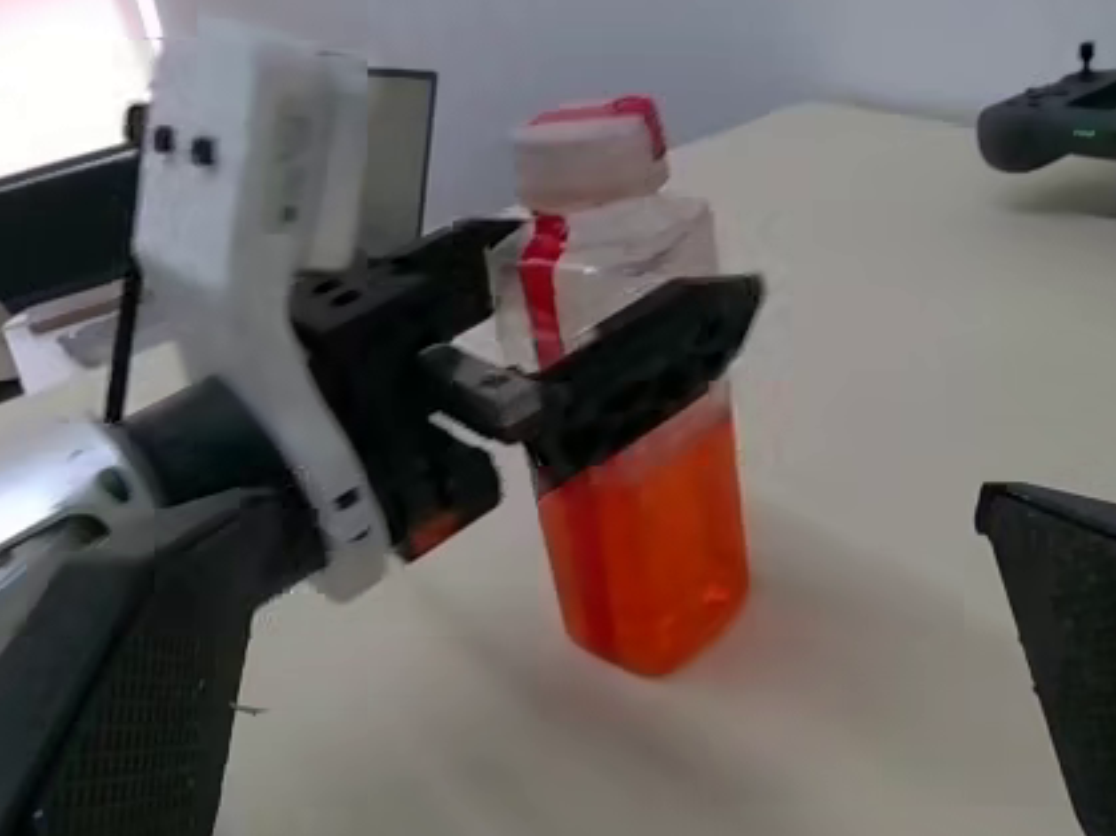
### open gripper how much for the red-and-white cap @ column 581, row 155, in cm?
3.8 centimetres

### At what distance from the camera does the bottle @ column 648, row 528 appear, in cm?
28.9 centimetres

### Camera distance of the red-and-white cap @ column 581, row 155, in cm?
26.1 centimetres

